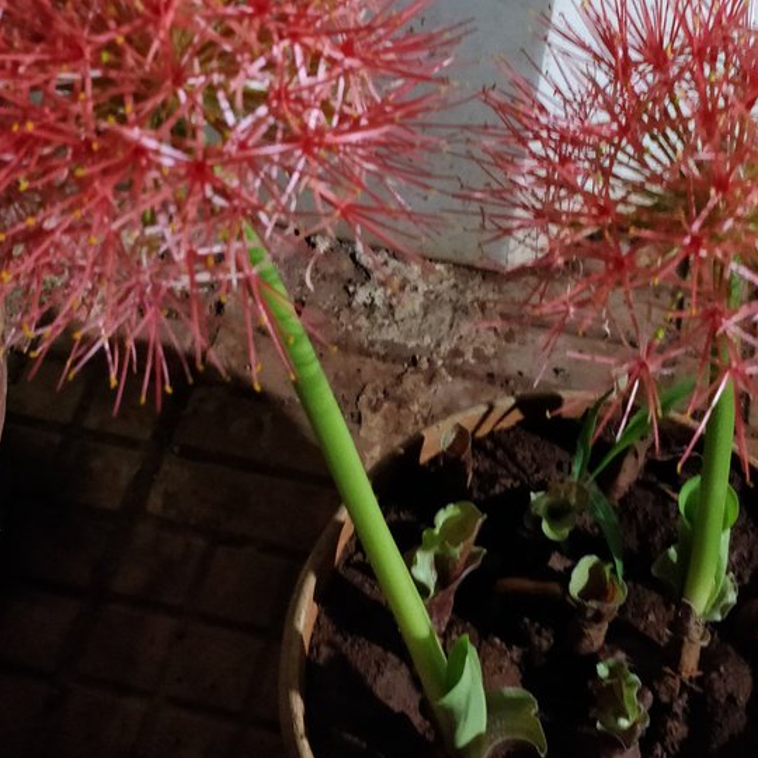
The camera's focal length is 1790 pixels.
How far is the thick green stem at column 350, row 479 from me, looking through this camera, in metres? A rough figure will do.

0.63 meters.

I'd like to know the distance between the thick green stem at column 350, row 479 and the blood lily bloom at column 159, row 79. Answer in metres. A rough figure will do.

0.17 meters.

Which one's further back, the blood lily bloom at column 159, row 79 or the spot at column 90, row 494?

The spot at column 90, row 494.

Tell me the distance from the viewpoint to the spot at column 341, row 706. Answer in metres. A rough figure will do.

0.77 meters.

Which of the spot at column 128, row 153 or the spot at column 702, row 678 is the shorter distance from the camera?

The spot at column 128, row 153.

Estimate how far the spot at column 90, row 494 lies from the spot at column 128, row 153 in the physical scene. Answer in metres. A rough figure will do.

0.46 meters.

